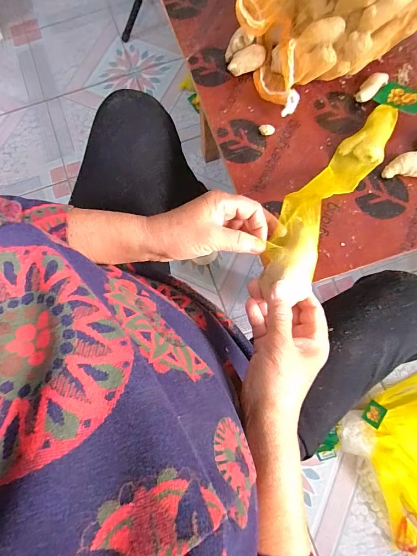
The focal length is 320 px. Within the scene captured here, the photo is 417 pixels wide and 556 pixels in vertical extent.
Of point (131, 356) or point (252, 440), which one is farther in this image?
point (252, 440)

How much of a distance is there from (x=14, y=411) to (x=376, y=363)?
37.8 cm

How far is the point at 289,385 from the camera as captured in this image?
0.27 metres

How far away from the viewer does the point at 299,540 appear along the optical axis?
0.26 m

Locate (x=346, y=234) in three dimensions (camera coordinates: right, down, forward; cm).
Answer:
(17.8, -5.6, 42.0)

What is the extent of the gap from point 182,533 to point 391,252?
1.300 ft

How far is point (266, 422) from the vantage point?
268mm

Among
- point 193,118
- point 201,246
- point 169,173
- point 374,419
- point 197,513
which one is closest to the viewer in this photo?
point 197,513

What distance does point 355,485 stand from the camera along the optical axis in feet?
2.60

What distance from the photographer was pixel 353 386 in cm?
39.3

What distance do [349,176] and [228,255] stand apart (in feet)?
1.61

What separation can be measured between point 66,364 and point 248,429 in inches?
6.97

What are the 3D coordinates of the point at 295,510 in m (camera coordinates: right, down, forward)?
(0.068, 0.182, 0.260)

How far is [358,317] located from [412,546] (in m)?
0.71

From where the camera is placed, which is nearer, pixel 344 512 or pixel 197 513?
pixel 197 513

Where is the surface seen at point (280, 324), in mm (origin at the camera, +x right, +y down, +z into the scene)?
(62, 39, 279)

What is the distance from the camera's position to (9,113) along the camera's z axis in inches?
39.63

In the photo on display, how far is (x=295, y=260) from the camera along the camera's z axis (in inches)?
12.03

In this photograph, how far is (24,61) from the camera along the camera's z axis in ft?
3.50

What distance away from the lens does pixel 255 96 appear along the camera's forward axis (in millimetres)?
463

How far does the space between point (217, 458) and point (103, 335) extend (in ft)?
0.32

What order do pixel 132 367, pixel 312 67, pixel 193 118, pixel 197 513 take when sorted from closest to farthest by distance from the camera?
pixel 197 513 < pixel 132 367 < pixel 312 67 < pixel 193 118

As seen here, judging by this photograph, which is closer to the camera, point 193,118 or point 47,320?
point 47,320
